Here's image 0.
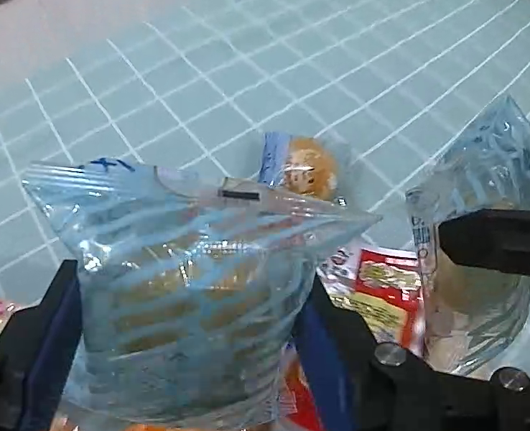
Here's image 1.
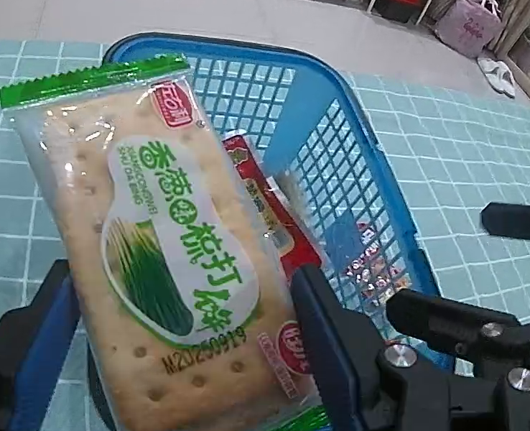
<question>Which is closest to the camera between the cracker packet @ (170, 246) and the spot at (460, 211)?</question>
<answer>the cracker packet @ (170, 246)</answer>
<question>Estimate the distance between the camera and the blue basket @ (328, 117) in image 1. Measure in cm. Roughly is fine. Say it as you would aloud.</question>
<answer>thirty-one centimetres</answer>
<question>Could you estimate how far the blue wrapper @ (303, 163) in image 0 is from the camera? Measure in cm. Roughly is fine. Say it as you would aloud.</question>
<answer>twenty-seven centimetres</answer>
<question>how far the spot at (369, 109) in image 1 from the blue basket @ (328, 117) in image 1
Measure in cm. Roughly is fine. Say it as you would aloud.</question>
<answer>twenty centimetres</answer>
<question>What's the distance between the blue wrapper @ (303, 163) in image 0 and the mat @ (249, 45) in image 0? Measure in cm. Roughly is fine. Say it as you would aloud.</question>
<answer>fifteen centimetres</answer>
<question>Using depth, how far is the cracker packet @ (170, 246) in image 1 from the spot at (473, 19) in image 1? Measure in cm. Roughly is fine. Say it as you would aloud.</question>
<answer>one hundred eighty-seven centimetres</answer>
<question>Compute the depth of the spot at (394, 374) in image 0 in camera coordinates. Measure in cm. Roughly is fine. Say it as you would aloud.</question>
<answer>seven centimetres</answer>
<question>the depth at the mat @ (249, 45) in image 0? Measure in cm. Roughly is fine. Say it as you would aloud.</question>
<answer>thirty-six centimetres</answer>
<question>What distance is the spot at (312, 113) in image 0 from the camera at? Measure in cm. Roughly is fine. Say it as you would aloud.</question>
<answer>thirty-two centimetres</answer>
